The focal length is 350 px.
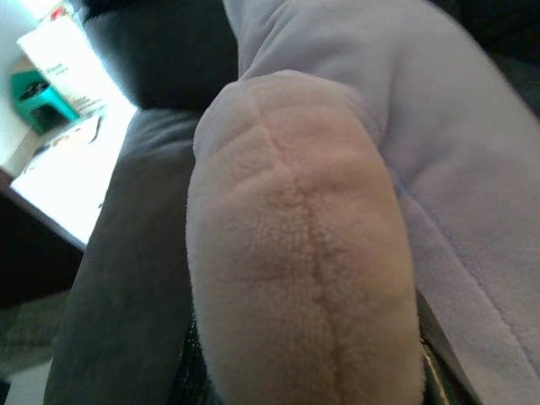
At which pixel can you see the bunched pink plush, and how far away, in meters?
(312,254), 0.055 meters

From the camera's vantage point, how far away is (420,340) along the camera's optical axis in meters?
0.064

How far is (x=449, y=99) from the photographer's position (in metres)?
0.111

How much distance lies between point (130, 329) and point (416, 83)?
0.328m

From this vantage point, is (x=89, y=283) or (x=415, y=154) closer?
(x=415, y=154)

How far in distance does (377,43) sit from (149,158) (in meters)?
0.501

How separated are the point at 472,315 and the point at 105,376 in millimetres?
329

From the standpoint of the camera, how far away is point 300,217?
0.056 metres

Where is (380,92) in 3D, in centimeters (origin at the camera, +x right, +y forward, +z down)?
(3.6, 11.4, -3.6)

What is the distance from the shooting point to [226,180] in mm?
62

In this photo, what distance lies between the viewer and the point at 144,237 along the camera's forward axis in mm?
412

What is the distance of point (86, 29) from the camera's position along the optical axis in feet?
1.943

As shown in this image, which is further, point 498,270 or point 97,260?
point 97,260

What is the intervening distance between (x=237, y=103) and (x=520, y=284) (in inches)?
3.12

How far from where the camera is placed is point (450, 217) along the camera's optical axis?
0.310 feet

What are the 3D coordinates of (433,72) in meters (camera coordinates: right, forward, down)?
(0.055, 0.117, -0.044)

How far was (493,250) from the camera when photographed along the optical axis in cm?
8.7

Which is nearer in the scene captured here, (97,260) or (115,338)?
(115,338)
